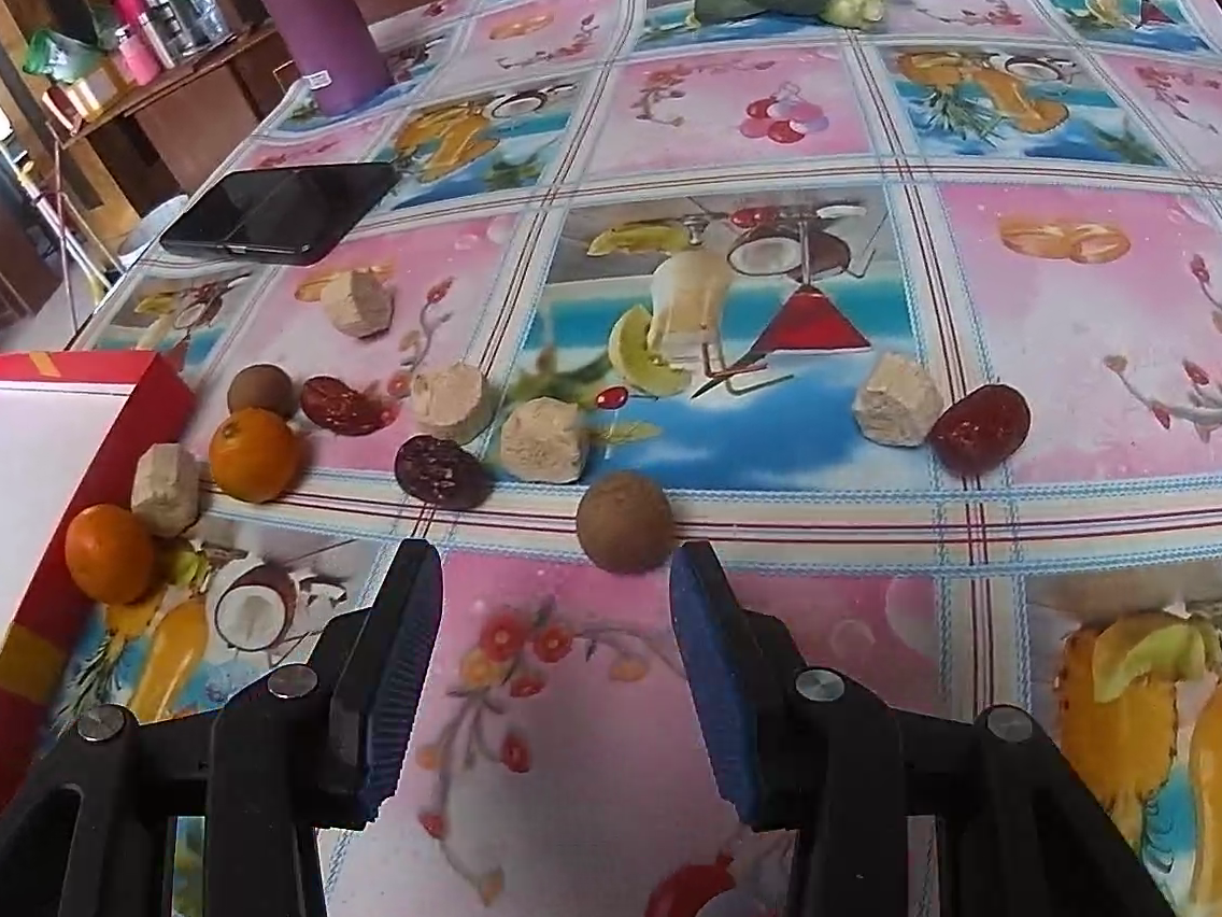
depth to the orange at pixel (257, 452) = 19.4 centimeters.
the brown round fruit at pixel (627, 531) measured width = 2.2 centimeters.
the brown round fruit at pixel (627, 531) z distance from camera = 14.3 centimeters.
